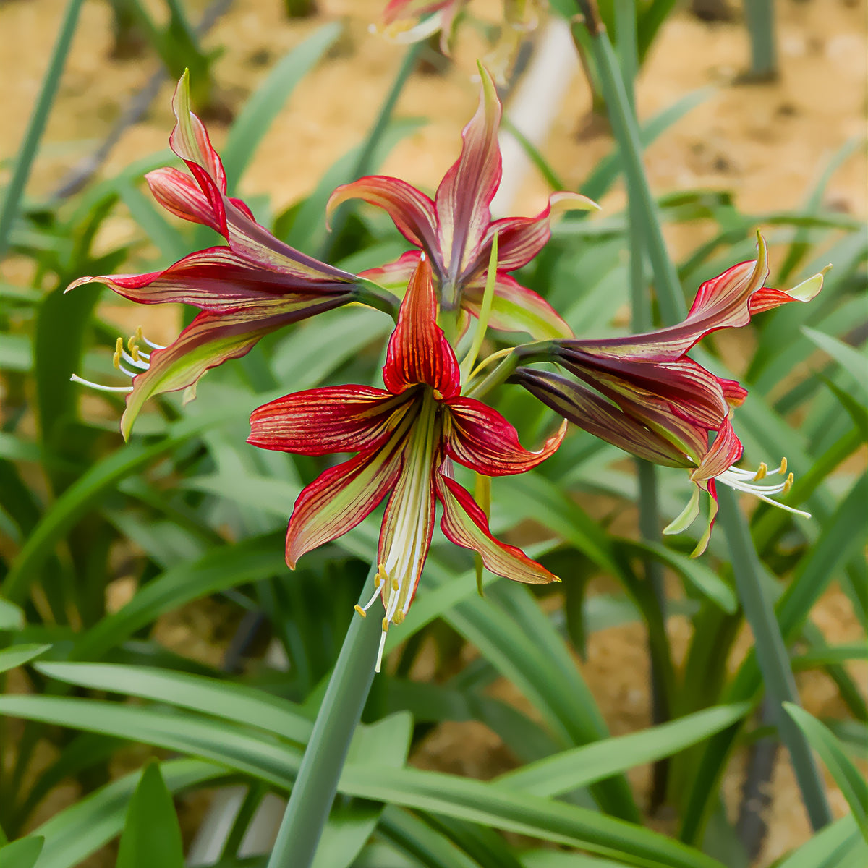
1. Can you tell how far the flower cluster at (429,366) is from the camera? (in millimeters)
about 385 mm
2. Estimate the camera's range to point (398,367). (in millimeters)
about 386 mm
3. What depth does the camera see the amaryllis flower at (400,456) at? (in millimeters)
about 417 mm
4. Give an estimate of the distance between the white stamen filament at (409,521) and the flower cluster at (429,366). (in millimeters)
about 56 mm
